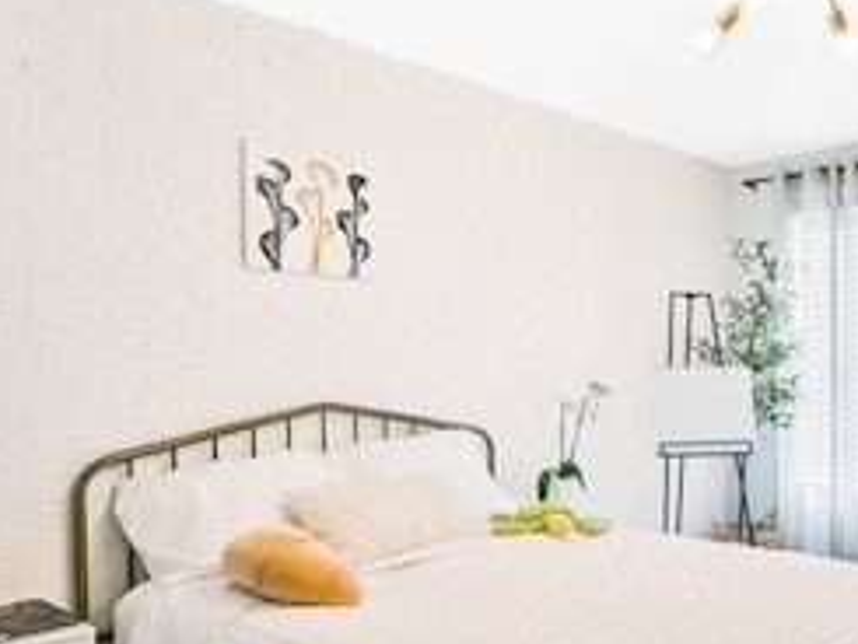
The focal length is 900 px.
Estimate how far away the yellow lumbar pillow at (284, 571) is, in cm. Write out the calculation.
Endpoints: (222, 569), (355, 570)
Real size ≈ 35.3 cm
Apparent size = √((355 − 222)² + (570 − 569)²) = 133 px
Depth = focal length × real size ÷ apparent size = 900 × 35.3 ÷ 133 = 238.9 cm
